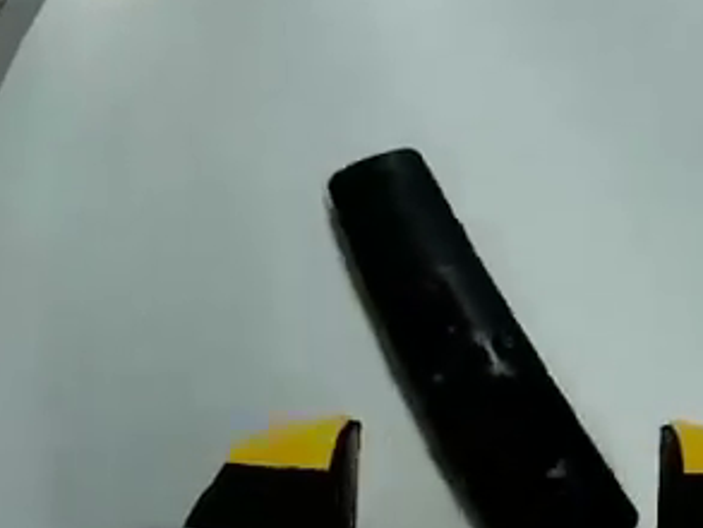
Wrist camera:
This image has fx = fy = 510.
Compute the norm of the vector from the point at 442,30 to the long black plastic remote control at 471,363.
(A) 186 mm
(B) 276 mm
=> A
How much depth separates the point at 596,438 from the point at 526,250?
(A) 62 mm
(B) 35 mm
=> B
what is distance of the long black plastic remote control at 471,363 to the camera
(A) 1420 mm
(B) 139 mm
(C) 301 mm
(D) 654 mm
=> B
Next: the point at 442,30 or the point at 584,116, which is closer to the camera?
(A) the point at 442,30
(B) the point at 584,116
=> B
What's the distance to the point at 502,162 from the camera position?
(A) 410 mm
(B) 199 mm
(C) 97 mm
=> B
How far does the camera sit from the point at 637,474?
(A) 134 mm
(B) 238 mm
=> A
